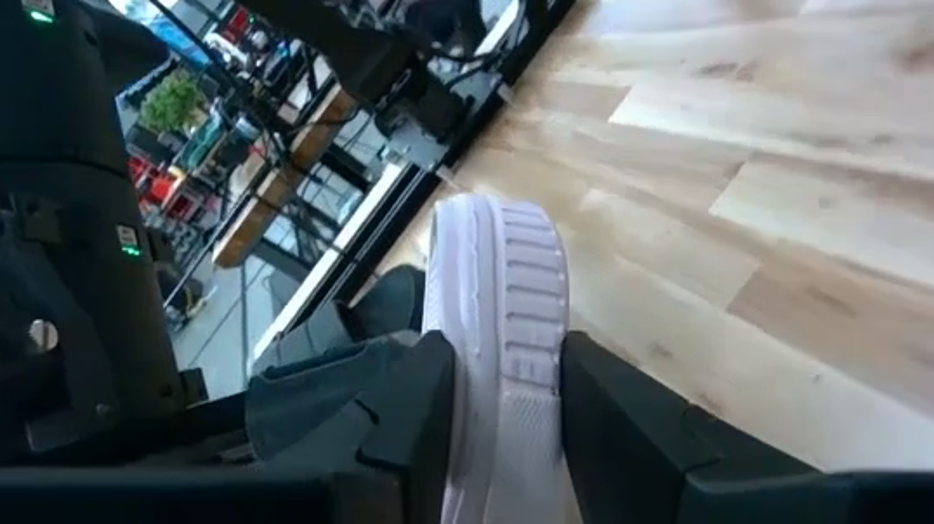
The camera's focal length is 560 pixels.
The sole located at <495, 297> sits 1.4 cm from the gripper's fingertips.
